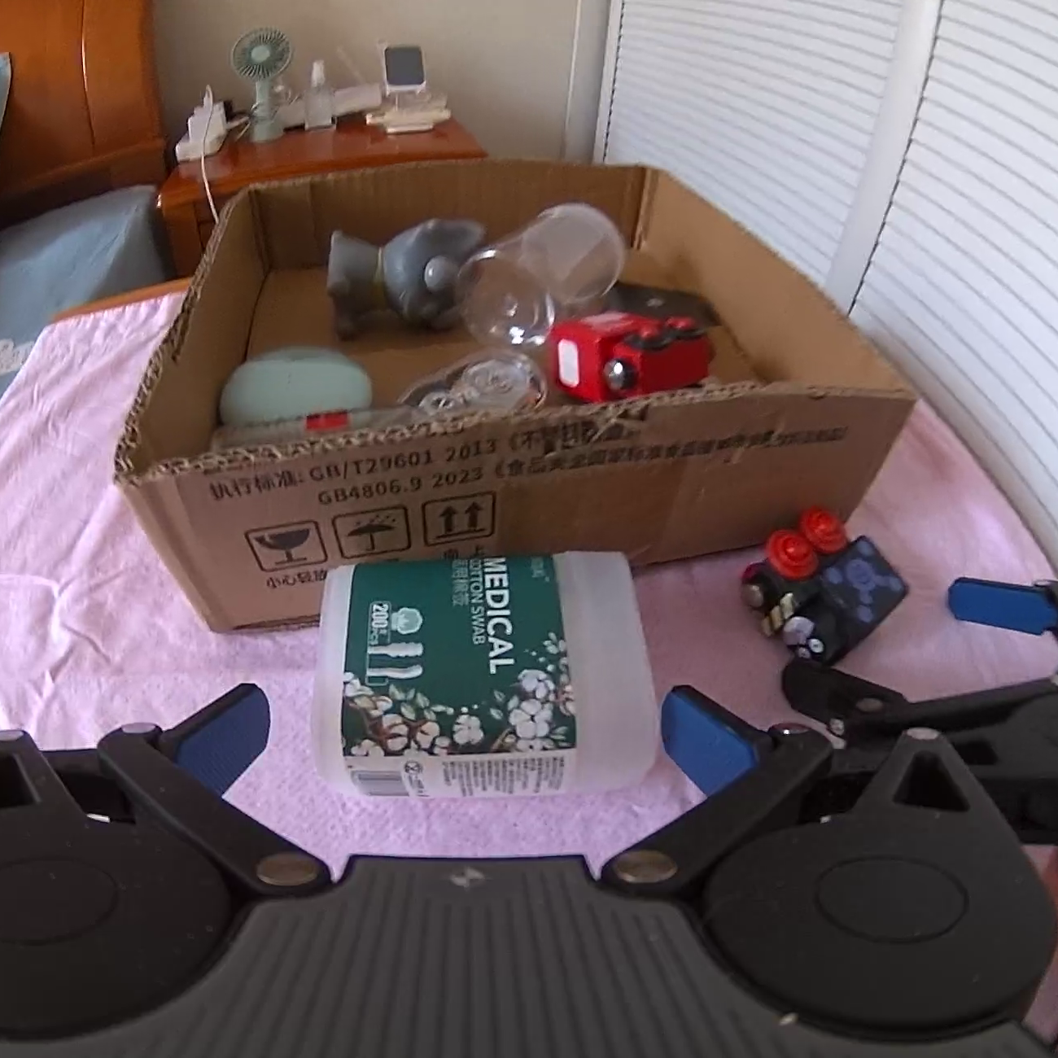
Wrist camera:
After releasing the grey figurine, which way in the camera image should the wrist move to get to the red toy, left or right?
Right
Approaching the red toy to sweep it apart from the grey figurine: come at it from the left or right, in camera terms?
Left
